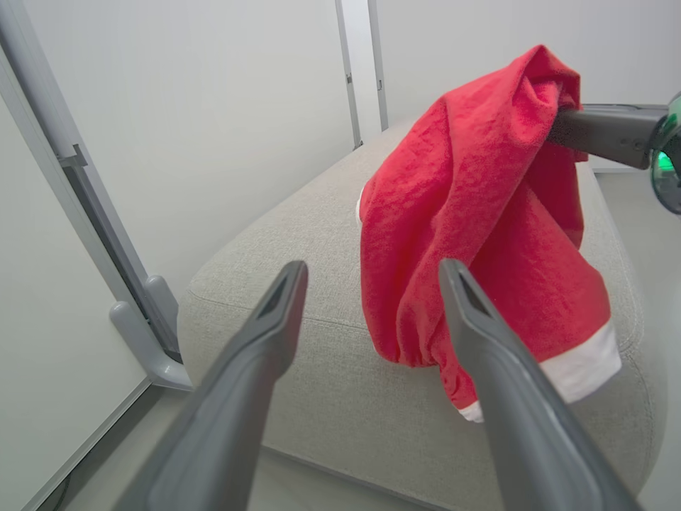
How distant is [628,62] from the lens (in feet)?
3.37

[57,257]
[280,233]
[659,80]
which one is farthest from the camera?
[659,80]

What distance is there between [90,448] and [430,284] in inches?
28.12

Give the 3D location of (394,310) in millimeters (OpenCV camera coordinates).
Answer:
(35, 35, 220)

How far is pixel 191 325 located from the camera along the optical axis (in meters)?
0.46

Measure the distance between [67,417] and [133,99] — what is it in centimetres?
54.6

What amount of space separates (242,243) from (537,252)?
1.385 feet

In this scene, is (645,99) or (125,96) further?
(645,99)

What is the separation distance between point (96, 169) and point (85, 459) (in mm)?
524

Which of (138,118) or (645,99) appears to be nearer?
(138,118)

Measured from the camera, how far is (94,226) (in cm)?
61.9

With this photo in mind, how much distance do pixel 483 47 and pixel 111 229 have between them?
1.30 meters

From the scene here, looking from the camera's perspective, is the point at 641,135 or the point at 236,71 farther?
the point at 236,71

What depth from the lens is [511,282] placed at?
18.4 centimetres

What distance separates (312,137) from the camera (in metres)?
1.24

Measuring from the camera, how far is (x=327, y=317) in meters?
0.36

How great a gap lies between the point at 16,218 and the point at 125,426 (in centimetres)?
44.2

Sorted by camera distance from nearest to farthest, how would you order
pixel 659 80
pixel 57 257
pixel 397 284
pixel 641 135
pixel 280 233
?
pixel 641 135
pixel 397 284
pixel 280 233
pixel 57 257
pixel 659 80

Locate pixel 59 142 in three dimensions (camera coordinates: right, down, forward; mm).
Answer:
(-428, -173, 559)

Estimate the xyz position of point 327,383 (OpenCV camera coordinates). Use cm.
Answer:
(-1.2, 13.0, 36.0)

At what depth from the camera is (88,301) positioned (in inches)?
24.10

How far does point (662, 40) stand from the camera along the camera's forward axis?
954mm

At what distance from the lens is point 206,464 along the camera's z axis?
0.188 feet
